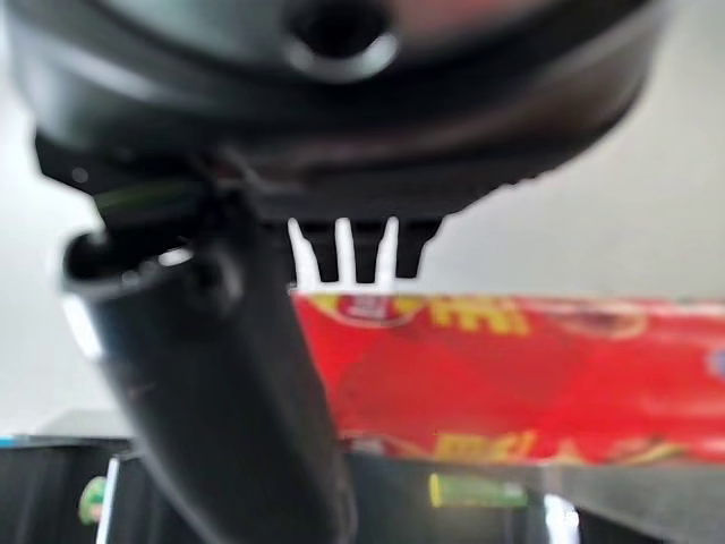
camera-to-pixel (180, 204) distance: 2.3 in
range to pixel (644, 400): 4.3 in
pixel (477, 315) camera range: 4.7 in
